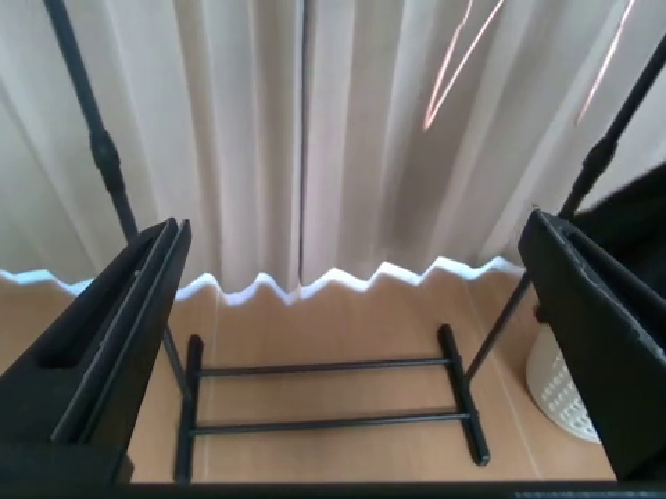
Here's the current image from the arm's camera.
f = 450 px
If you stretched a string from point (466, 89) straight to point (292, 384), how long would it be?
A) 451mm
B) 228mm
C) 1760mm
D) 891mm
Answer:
D)
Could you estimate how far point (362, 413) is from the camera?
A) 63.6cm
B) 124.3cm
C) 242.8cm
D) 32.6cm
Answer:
B)
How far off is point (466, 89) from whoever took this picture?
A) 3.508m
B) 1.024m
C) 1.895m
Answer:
B)
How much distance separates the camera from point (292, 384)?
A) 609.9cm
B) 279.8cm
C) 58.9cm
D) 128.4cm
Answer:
D)
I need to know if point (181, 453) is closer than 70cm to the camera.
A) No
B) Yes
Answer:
A)
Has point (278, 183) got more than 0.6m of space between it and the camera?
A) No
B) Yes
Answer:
B)
